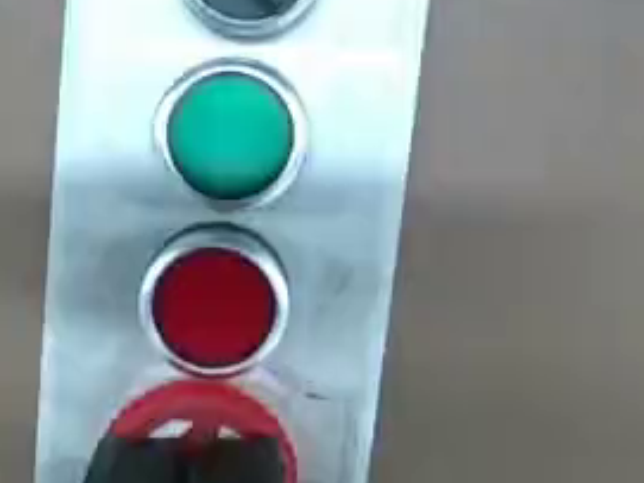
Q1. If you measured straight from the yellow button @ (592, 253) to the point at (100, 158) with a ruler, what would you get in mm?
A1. No yellow button in view, so I can't say.

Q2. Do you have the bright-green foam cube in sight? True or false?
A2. false

Q3. Can the camera see the white button box right now? True or false?
A3. true

Q4. From where the camera is, is the point at (72, 67) the more distant one compared to the point at (538, 427)? True or false?
A4. false

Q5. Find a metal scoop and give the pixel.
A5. I can't answer that: there isn't a metal scoop in the photo.

Q6. Need depth of the larger red emergency stop button from the camera. Give it in mm.
A6. ~175 millimeters

